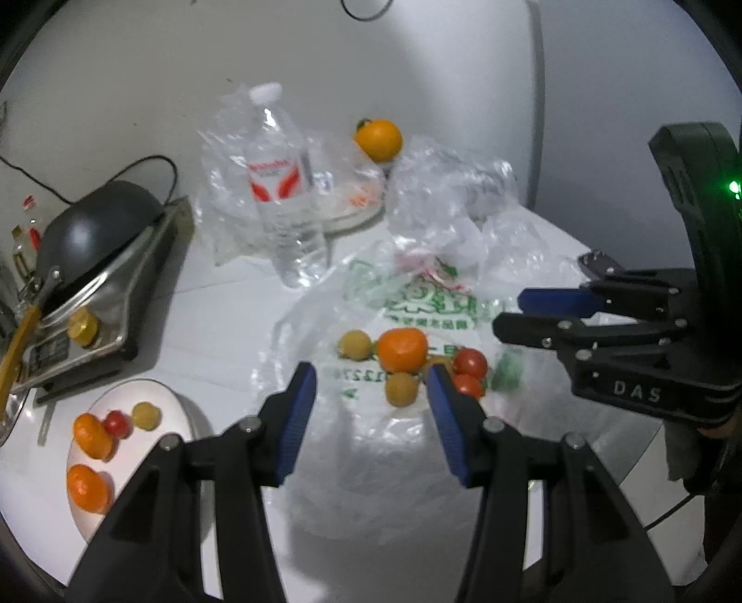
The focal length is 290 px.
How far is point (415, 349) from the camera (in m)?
0.204
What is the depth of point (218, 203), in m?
0.321
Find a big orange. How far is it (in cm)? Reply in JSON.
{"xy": [400, 348], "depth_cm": 20.4}
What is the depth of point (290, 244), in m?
0.291
